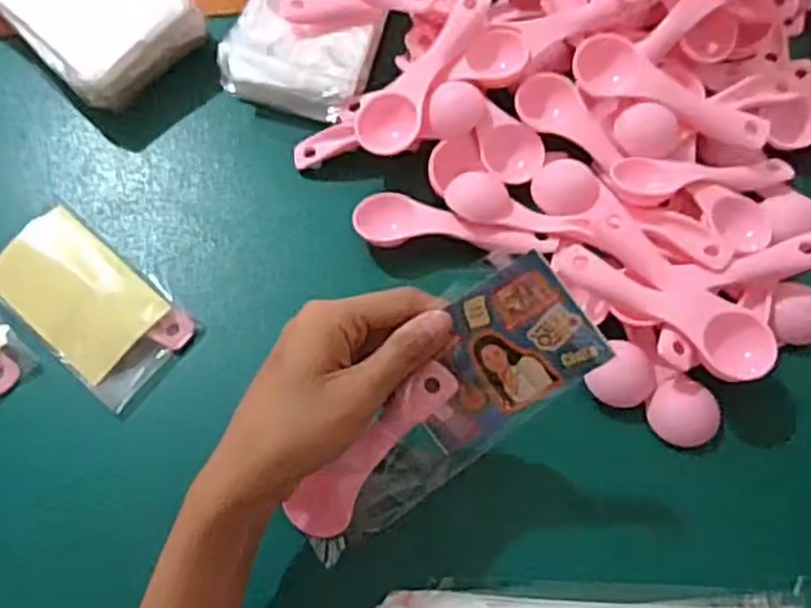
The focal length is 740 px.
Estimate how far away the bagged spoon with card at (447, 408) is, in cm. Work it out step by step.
Opposite edges: (285, 514), (572, 296)
Physical size ≈ 16.5 cm
Size in pixels = √((572 − 285)² + (514 − 296)²) = 360 px
Depth = focal length × physical size ÷ size in pixels = 740 × 16.5 ÷ 360 = 33.9 cm
